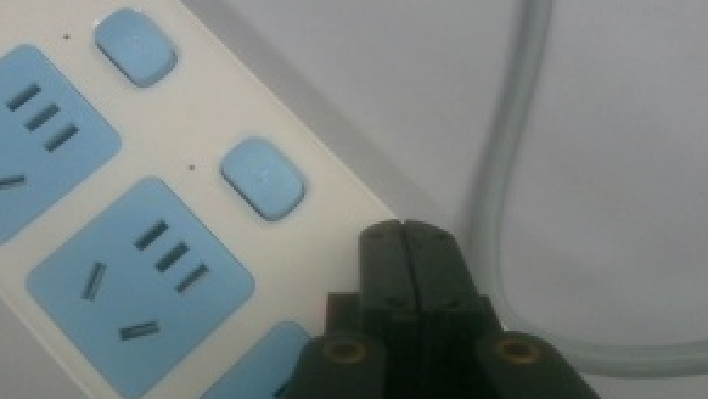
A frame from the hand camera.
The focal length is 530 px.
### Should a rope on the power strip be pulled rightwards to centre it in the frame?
Yes.

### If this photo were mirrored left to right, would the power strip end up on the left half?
No.

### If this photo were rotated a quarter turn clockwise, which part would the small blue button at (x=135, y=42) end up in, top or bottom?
Top.

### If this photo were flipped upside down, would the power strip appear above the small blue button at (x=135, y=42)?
Yes.

